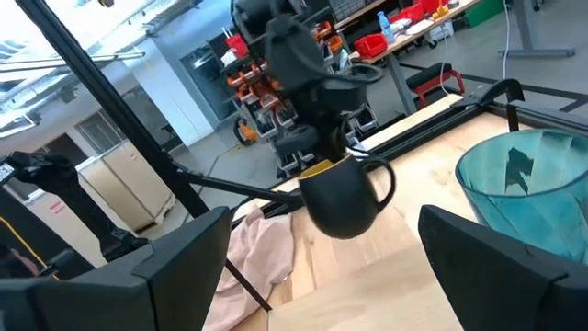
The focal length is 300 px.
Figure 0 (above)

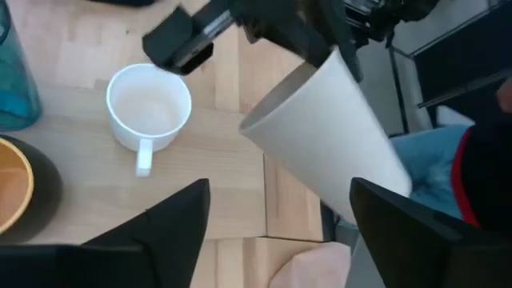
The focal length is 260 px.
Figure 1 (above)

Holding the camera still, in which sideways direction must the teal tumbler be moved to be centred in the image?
right
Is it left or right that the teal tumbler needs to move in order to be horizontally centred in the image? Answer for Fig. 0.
left
